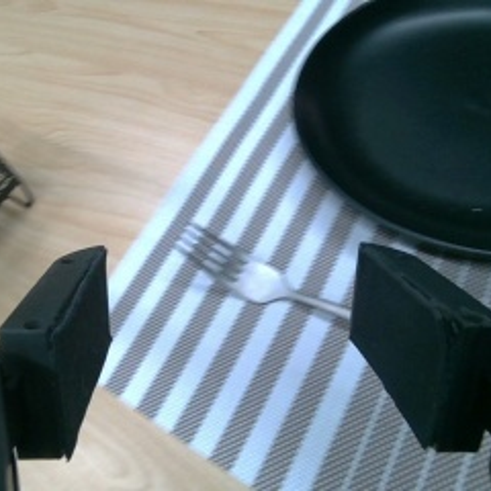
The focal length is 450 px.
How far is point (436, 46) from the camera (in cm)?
28.3
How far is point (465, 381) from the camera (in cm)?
6.9
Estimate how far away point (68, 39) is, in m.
0.409
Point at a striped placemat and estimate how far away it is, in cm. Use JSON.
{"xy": [246, 373], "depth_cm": 22.3}
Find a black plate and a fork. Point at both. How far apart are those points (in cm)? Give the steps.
Black plate: at (463, 101), depth: about 26.2 cm
Fork: at (254, 281), depth: about 24.6 cm
Gap in the image plane: about 16.4 cm
Depth gap = 26.2 - 24.6 = 1.6 cm
Total distance = sqrt(gap in the image plane^2 + depth gap^2) = sqrt(16.4^2 + 1.6^2) = 16.5 cm
